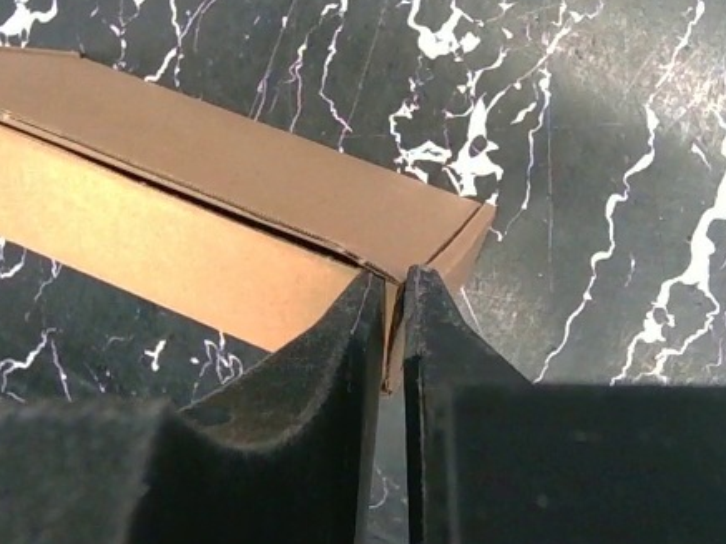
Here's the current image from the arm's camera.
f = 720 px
Please estimate the fingertips' distance from the cardboard at column 165, row 193. Answer in cm.
roughly 6.1 cm
